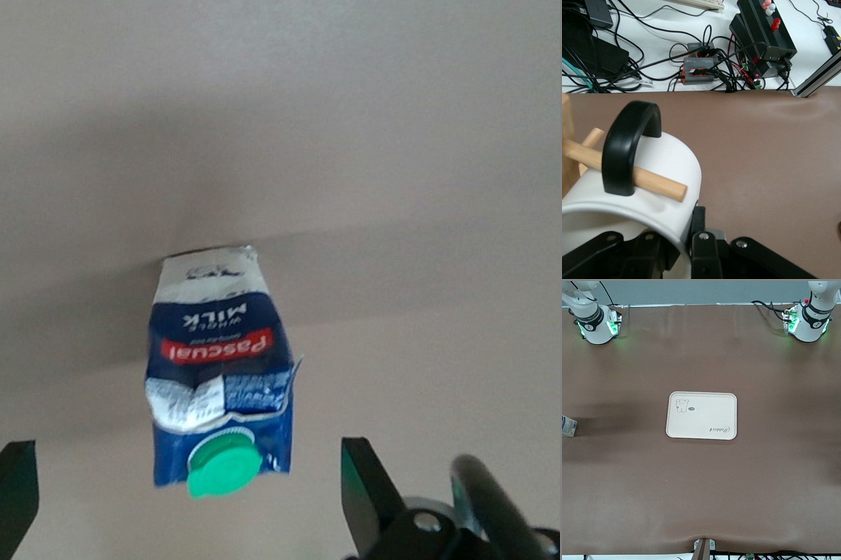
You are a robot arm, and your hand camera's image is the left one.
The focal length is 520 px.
For a straight-on approach to the milk at [224, 356], shift the end effector 12 mm right and 4 mm up.
The approach depth from the fingertips to the milk at [224, 356] is about 83 mm.
